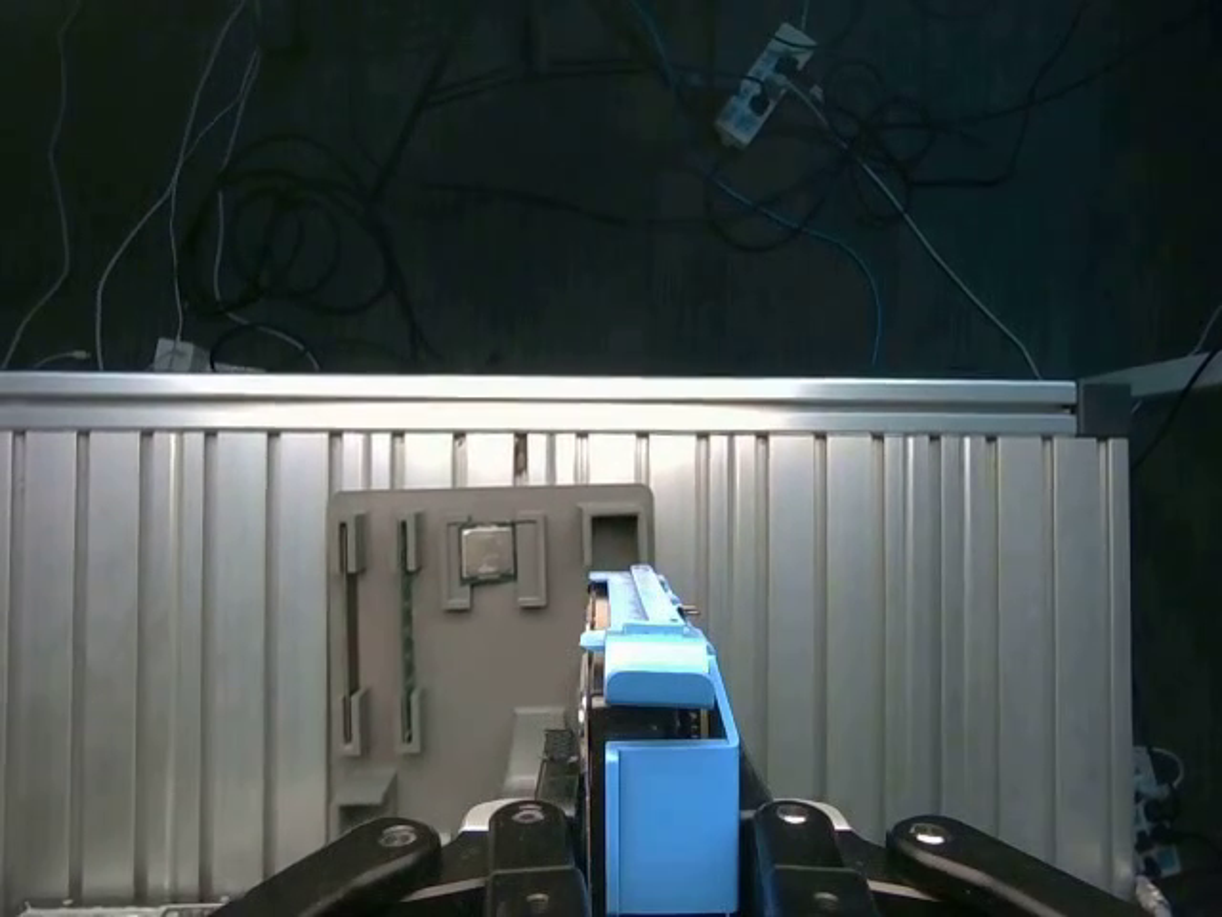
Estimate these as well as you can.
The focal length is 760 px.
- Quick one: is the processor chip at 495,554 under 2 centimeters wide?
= No.
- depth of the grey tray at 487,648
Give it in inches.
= 18.9
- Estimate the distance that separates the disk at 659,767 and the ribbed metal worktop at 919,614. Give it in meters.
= 0.449
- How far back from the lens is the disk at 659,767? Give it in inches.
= 4.3
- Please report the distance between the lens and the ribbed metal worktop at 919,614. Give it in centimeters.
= 50.8
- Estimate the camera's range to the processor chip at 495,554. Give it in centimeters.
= 47.7
